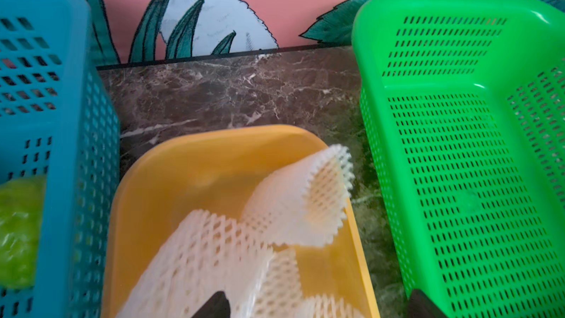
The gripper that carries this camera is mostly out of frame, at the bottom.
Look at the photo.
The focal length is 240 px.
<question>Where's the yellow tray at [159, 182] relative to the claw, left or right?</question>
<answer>left</answer>
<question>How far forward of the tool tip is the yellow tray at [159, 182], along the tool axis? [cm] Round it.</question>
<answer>10 centimeters</answer>
